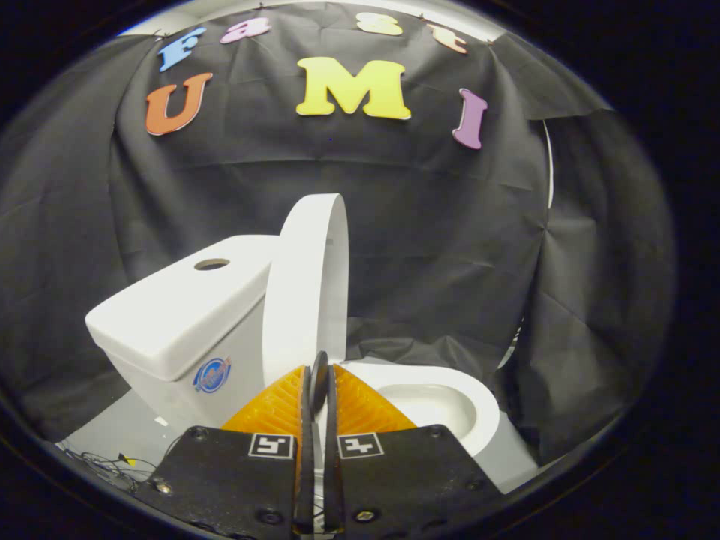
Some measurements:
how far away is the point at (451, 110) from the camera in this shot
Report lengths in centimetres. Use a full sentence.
Relative to the camera, the point at (451, 110) sits at a depth of 52.9 centimetres.

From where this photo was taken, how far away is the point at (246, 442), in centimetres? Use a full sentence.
The range from the camera to the point at (246, 442) is 5.5 centimetres.

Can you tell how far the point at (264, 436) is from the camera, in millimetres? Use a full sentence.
From where the picture was taken, the point at (264, 436) is about 61 millimetres away.

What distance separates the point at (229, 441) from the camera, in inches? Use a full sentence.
The camera is separated from the point at (229, 441) by 2.1 inches.

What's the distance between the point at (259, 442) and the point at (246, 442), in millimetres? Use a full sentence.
The vector from the point at (259, 442) to the point at (246, 442) has a length of 5 millimetres.

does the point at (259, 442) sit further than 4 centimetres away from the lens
yes

